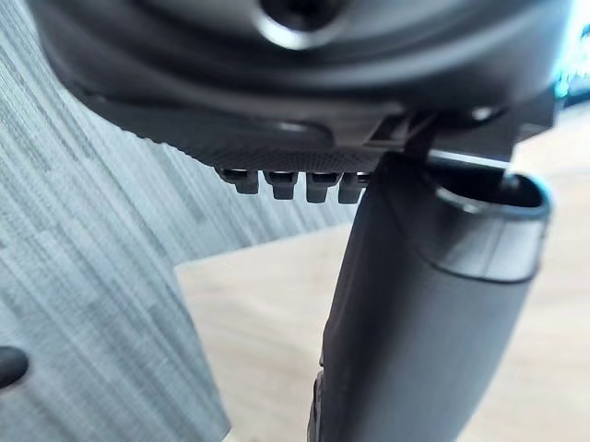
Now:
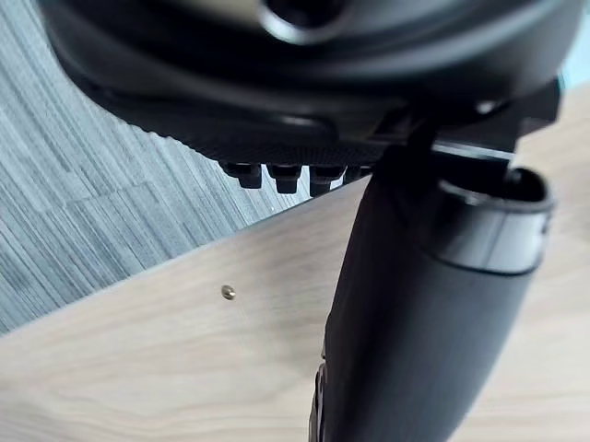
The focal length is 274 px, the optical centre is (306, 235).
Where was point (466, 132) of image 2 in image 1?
on the gripper
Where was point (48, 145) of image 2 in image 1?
hidden
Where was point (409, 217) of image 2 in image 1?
on the gripper
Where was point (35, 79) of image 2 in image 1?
hidden
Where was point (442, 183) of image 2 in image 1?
on the gripper
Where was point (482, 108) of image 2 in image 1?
on the gripper
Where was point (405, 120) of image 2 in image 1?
on the gripper
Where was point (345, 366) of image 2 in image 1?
on the gripper
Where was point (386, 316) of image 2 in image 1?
on the gripper
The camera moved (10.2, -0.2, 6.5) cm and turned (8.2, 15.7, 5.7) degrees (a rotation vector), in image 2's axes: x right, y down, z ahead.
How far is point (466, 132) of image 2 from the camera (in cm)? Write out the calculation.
In image 1: it moves with the camera, so can't triangulate
Depth by eye ≈ 4.4 cm
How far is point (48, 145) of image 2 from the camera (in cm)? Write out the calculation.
In image 1: hidden, so can't triangulate
Depth by eye ≈ 64.8 cm
